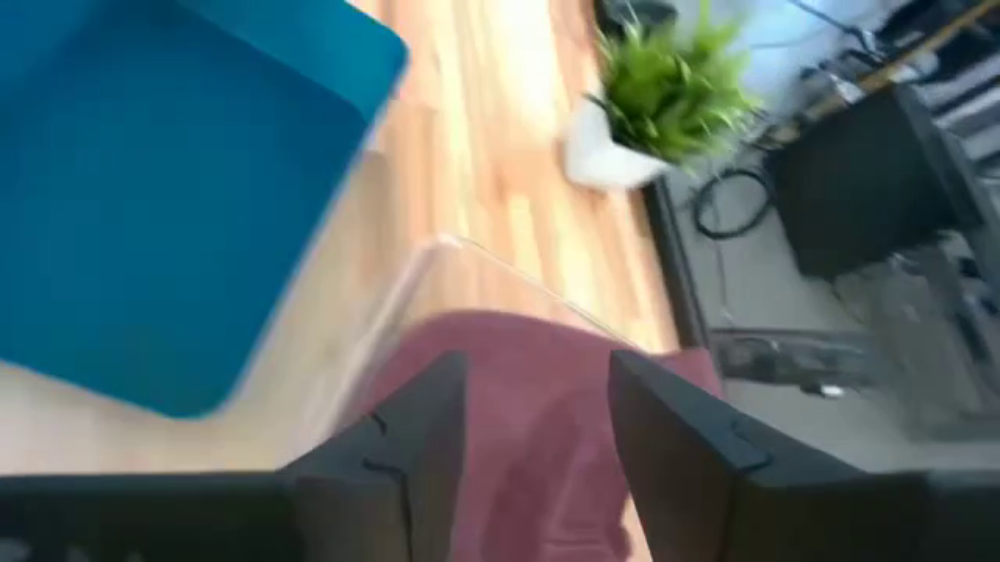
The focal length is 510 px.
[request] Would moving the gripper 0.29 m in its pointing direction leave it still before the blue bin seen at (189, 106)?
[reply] no
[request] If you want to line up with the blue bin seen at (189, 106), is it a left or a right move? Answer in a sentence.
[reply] Relative to my fingers, the blue bin seen at (189, 106) is on my left.
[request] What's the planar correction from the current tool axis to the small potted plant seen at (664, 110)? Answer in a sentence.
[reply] The in-plane displacement from the gripper axis to the small potted plant seen at (664, 110) amounts to 0.110 m to the right and 0.045 m up.
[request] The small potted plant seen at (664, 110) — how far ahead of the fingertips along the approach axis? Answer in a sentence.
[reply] The approach depth from the fingertips to the small potted plant seen at (664, 110) is about 0.287 m.
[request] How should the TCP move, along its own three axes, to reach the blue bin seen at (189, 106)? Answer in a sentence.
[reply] The TCP reaches the blue bin seen at (189, 106) after a tool-frame translation of 0.200 m to the left, 0.049 m up and 0.233 m forward.
